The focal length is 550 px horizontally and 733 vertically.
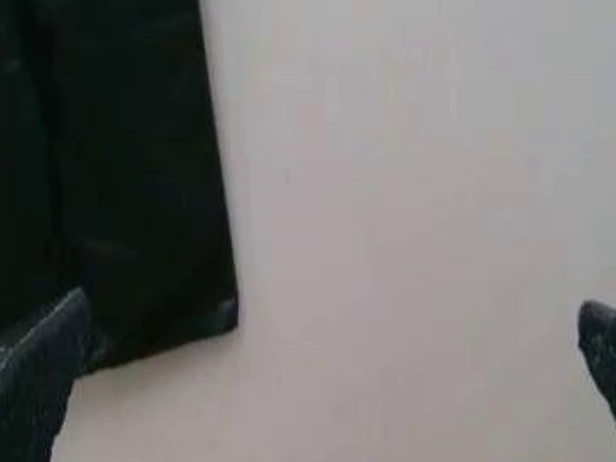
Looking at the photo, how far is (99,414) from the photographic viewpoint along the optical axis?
2.226 feet

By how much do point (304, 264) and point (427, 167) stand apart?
16.6 centimetres

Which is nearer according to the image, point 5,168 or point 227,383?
point 5,168

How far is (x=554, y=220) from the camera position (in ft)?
2.210

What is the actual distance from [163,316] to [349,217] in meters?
0.237

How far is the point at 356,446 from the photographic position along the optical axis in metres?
0.719

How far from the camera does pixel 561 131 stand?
2.139 feet

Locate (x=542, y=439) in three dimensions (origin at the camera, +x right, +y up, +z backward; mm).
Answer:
(313, -210, -737)

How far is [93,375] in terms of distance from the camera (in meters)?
0.667

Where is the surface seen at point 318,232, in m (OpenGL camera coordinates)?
(0.009, -0.002, -0.654)

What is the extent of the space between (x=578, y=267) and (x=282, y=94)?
394 millimetres

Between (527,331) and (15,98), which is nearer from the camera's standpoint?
(15,98)

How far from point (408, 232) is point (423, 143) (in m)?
0.080

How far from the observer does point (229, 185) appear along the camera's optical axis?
2.086 feet

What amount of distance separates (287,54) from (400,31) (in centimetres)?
12.4

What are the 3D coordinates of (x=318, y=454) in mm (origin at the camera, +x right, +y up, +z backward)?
(11, -225, -718)

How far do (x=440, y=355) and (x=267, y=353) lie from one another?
0.220m

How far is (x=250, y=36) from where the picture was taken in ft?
1.980

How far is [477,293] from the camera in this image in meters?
0.686

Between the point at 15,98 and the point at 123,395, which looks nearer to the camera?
the point at 15,98

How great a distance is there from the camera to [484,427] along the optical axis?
727 millimetres
